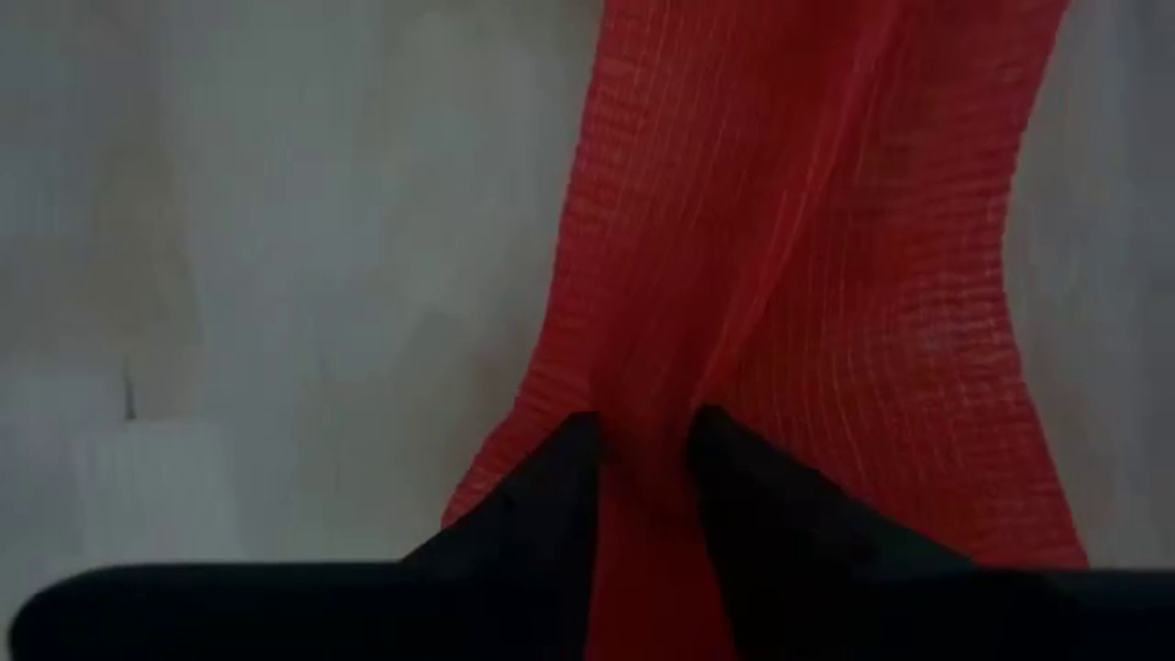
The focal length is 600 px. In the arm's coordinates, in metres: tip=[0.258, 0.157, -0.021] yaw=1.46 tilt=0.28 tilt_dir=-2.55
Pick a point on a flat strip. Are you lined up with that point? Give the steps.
Flat strip: pixel (647, 397)
Where the gripper would land: (648, 434)
Error right in the image: about -0.001 m
Error up in the image: about 0.007 m
Image right, in the arm's axes = (cos(yaw), sin(yaw)) = (cos(1.46), sin(1.46)) = (0.111, 0.994)
Image up, in the arm's axes = (-sin(yaw), cos(yaw)) = (-0.994, 0.111)
Move = error right * image right + error up * image up = -0.001 * (0.111, 0.994) + 0.007 * (-0.994, 0.111) = (-0.007, 0.000) m
Goal = tip + move = (0.258, 0.157) + (-0.007, 0.000) = (0.251, 0.157) m
Distance to move = sqrt((-0.007)^2 + 0.000^2) = 0.007 m
Lined up (within 0.02 m)? 0.007 < 0.02, so yes
